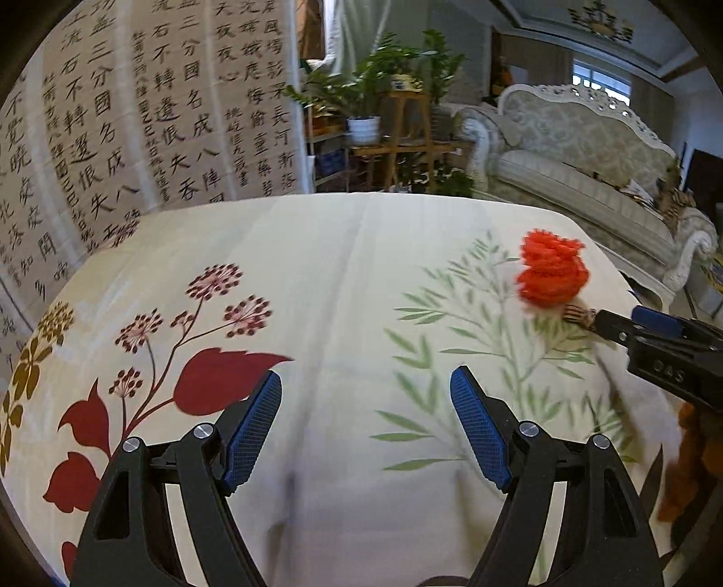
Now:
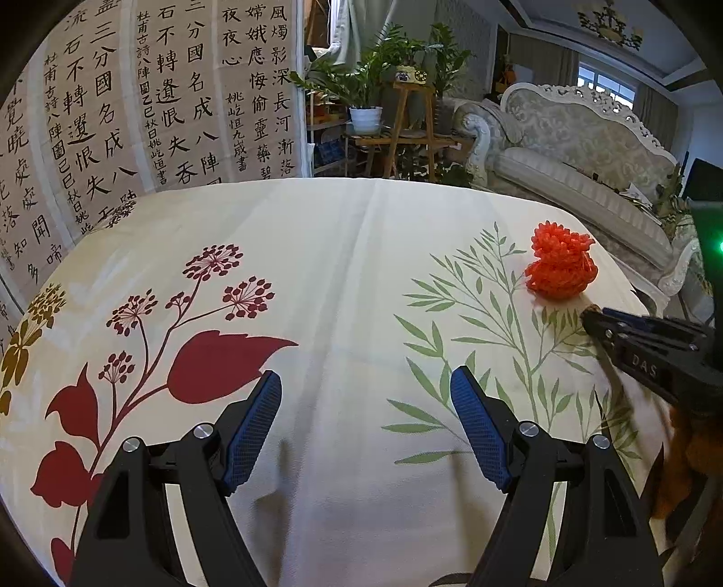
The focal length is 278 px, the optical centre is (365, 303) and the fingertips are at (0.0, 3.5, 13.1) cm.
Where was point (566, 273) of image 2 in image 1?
[556, 280]
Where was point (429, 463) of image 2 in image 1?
[417, 470]
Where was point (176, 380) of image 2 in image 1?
[181, 394]
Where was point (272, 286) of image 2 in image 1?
[270, 304]
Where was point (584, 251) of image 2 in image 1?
[575, 256]
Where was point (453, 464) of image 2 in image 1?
[439, 471]
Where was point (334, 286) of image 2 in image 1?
[327, 303]
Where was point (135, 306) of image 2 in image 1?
[142, 325]
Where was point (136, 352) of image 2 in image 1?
[144, 368]
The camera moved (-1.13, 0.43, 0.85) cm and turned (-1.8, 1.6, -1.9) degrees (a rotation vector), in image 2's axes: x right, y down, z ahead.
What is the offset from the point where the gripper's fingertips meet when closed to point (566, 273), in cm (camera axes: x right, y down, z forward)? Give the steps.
Same point in image 1: (556, 280)
Lens distortion: too large to triangulate
Depth ≈ 16.7 cm
Right of the camera ≈ 15.0 cm
Down from the camera ≈ -2.2 cm
Offset = (right, down, depth) - fingertips = (15.0, -2.2, 16.7) - (0.0, 3.5, 13.1) = (15.0, -5.7, 3.6) cm
Between the fingers? no
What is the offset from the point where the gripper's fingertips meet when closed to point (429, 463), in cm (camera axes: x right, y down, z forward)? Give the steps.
Same point in image 1: (417, 470)
Lens distortion: too large to triangulate
Depth ≈ 11.4 cm
Right of the camera ≈ 3.1 cm
Down from the camera ≈ 7.6 cm
Offset = (right, down, depth) - fingertips = (3.1, 7.6, 11.4) - (0.0, 3.5, 13.1) = (3.1, 4.1, -1.7) cm
Between the fingers? no
